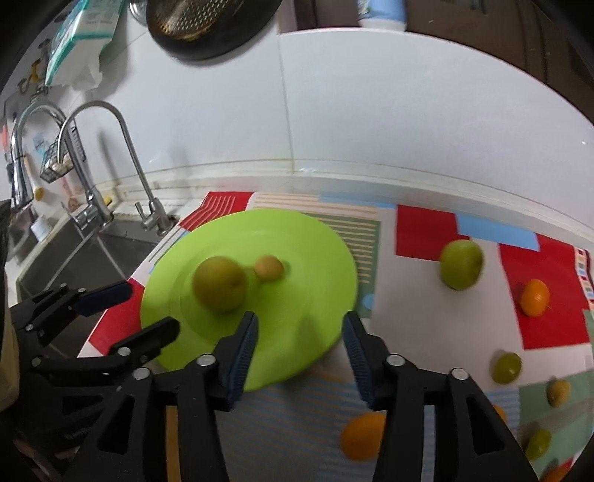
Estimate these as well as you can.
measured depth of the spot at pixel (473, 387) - 5.3cm
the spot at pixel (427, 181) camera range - 26.4cm
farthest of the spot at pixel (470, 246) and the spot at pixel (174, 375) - the spot at pixel (470, 246)
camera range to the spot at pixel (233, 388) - 7.0cm
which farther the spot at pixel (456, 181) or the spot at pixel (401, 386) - the spot at pixel (456, 181)
